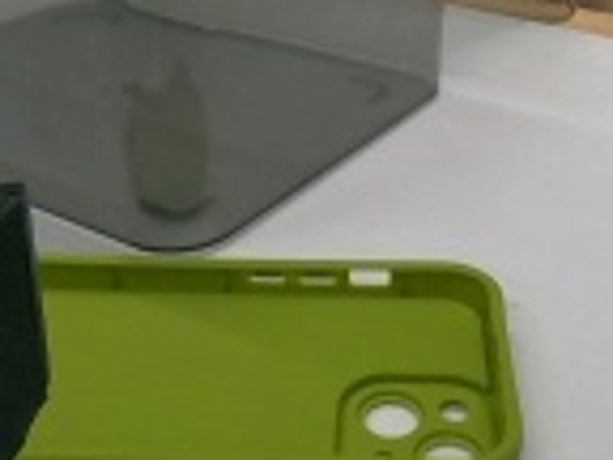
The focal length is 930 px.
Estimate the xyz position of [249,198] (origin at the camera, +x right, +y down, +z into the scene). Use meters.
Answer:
(-0.017, -0.010, 0.284)

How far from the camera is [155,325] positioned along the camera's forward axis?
0.810ft

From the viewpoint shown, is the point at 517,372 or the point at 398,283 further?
the point at 398,283

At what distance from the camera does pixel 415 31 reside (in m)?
0.34

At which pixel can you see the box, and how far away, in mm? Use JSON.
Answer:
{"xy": [95, 57], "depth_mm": 253}

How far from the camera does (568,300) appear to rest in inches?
9.94

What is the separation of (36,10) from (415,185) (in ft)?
0.43

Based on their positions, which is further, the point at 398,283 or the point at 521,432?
the point at 398,283

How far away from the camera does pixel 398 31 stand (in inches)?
12.85

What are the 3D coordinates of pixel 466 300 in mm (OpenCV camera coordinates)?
(43, 19, 247)

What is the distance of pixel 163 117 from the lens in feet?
0.84

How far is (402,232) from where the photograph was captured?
28.6cm

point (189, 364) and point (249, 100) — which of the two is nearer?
point (189, 364)

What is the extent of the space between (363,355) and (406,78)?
0.471ft

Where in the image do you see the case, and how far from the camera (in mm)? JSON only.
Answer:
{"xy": [270, 385], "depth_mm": 225}

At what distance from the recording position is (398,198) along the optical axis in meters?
0.30

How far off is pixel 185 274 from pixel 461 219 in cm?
9.0

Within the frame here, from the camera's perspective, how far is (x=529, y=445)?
0.21 meters

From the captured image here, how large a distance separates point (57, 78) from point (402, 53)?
0.13m
